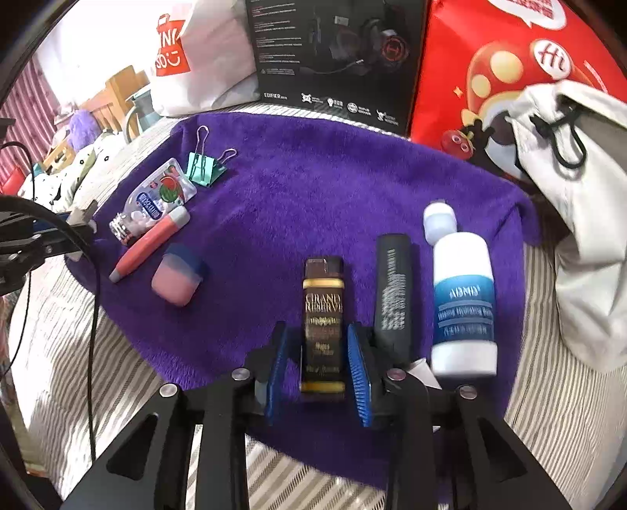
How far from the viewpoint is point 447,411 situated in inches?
2.38

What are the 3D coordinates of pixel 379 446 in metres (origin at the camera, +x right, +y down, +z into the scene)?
(0.031, 0.091, 0.095)

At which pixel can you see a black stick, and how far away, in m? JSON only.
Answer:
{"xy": [393, 290], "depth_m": 0.126}

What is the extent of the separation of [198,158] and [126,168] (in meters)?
0.19

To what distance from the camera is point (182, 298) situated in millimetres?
129

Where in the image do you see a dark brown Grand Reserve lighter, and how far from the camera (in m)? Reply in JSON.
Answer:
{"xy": [323, 322], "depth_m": 0.122}

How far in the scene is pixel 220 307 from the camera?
0.14m

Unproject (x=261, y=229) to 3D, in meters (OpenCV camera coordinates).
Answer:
(-0.040, -0.027, 0.165)

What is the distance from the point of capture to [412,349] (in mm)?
115

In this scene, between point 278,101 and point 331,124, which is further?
point 278,101

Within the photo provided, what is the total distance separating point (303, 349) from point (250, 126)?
20.6 centimetres

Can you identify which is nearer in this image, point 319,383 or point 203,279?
point 319,383

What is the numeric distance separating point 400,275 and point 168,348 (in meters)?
0.15

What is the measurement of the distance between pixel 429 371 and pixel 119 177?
0.41 m

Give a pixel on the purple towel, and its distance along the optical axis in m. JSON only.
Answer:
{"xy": [314, 196], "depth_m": 0.177}

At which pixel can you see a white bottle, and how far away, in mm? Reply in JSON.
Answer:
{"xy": [463, 298], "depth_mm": 99}

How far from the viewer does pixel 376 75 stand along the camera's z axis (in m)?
0.18

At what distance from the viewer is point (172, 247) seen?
13.9cm

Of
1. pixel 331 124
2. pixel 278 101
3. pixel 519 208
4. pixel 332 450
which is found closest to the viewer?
pixel 332 450

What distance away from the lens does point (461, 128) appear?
0.16 m

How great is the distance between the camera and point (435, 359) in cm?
9.4
